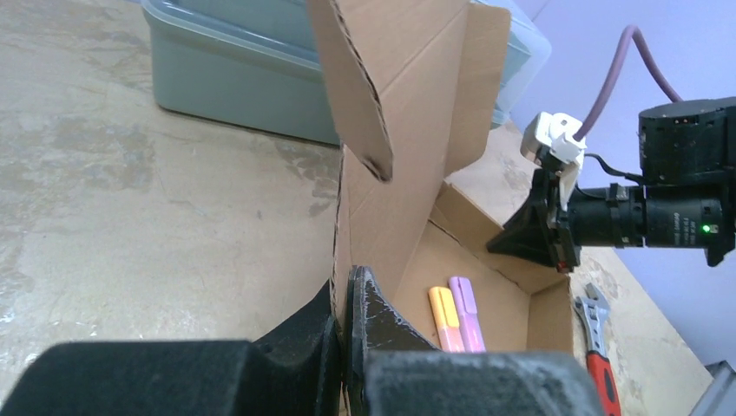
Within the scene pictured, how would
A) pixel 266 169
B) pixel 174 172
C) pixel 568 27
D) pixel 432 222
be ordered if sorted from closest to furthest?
pixel 174 172, pixel 266 169, pixel 432 222, pixel 568 27

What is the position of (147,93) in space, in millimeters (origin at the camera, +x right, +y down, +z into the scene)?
(-234, -122, 382)

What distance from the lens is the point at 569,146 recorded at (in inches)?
11.87

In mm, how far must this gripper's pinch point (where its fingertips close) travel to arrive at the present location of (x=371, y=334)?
67

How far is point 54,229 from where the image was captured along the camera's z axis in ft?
0.875

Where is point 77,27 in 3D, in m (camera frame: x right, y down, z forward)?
(-0.313, -0.195, 0.390)

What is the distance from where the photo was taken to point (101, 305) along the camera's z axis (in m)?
0.253

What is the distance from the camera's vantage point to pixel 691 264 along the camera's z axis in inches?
25.05

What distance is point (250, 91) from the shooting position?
36.8 cm

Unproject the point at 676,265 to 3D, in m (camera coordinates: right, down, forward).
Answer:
(0.536, 0.096, 0.652)

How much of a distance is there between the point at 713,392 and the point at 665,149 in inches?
19.50

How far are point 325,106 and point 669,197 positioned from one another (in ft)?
1.074

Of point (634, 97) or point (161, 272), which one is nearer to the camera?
point (161, 272)

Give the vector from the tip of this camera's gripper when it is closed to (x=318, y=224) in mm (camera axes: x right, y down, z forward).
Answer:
(-50, -11, 238)

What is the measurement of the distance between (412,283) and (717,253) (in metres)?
0.253

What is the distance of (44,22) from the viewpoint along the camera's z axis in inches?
14.70

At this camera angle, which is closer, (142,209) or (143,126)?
(142,209)

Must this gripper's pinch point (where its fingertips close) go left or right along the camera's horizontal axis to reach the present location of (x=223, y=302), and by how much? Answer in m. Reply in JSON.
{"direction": "left", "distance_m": 0.111}

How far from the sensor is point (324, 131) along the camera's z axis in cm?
43.9

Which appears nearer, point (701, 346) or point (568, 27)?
point (701, 346)

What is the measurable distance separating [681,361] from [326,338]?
0.712 meters

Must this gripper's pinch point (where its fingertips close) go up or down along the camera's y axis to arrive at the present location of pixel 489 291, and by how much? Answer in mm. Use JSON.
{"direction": "down", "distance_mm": 67}

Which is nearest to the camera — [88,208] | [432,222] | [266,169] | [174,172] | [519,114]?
[88,208]

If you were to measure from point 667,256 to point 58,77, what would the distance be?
2.966 feet

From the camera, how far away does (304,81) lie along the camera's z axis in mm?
368

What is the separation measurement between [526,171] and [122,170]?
63.8 centimetres

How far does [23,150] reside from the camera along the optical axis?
28.9cm
